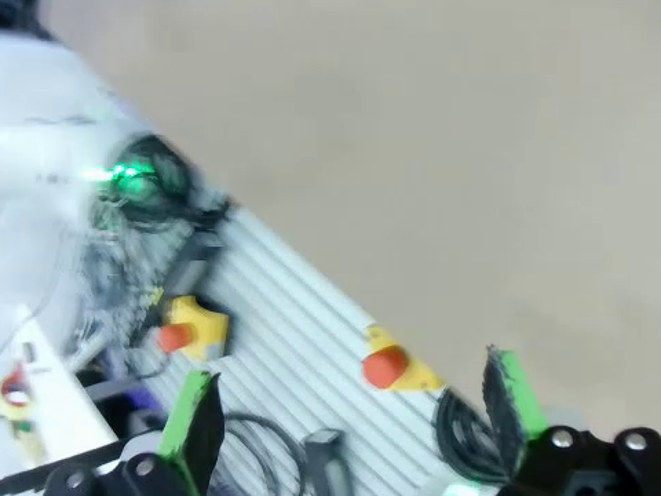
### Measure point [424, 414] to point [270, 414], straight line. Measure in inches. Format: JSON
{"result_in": 9.9}

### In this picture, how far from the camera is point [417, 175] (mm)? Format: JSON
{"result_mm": 381}

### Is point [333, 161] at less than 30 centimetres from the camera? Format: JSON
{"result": false}

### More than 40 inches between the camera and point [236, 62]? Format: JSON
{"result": false}

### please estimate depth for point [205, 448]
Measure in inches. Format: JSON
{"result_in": 4.8}

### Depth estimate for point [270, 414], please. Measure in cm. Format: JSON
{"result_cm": 69.6}

